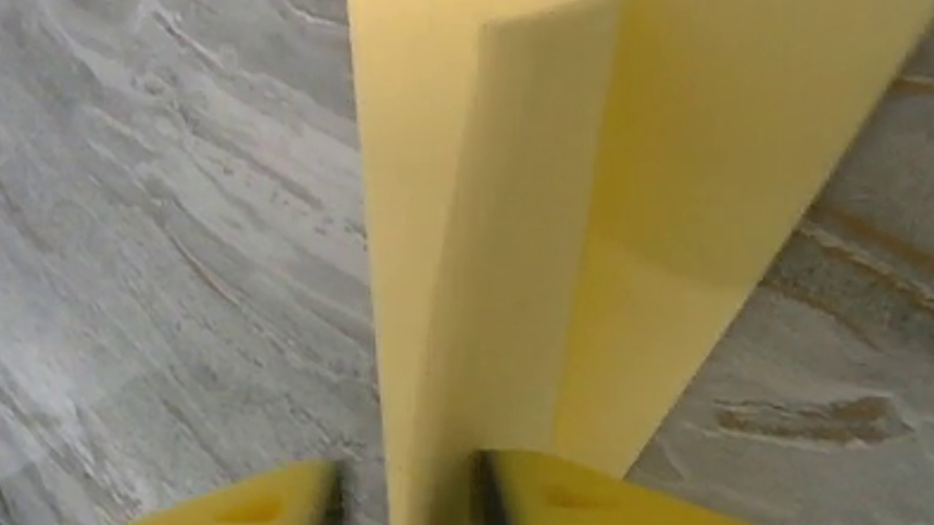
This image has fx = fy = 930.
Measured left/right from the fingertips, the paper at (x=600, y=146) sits 2 cm to the right.
